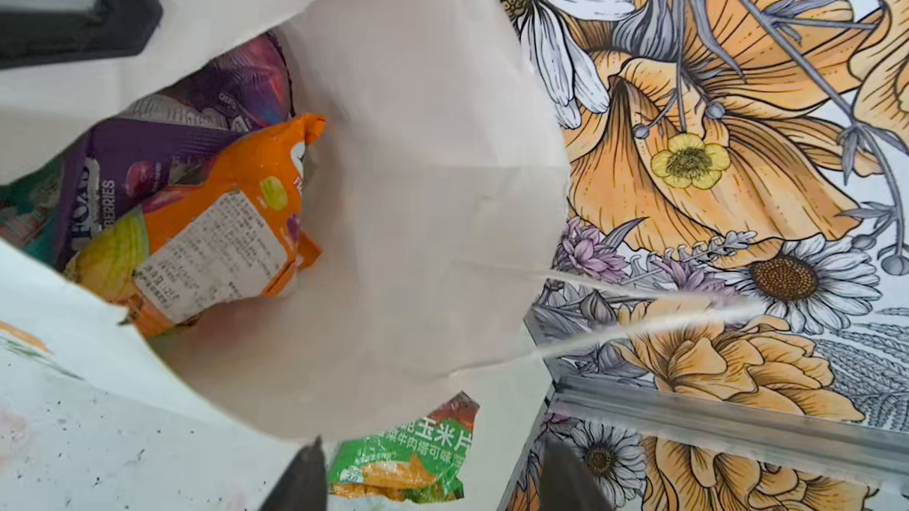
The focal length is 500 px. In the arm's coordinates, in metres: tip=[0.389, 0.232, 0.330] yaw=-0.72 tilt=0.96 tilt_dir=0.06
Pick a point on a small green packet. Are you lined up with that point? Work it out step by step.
Small green packet: at (406, 463)
Spot straight below the gripper: (63, 330)
Error right in the image ≈ 0.244 m
Error up in the image ≈ -0.122 m
Image right, in the arm's axes = (cos(yaw), sin(yaw)) = (cos(-0.72), sin(-0.72)) = (0.752, -0.659)
Image up, in the arm's axes = (-sin(yaw), cos(yaw)) = (0.659, 0.752)
Move = error right × image right + error up × image up = 0.244 × (0.752, -0.659) + (-0.122) × (0.659, 0.752) = (0.103, -0.253) m
New position = tip + move = (0.389, 0.232) + (0.103, -0.253) = (0.492, -0.021) m
Length of the move = √(0.103² + (-0.253)²) = 0.273 m
Lined up (within 0.02 m)? 0.273 ≥ 0.02, so no
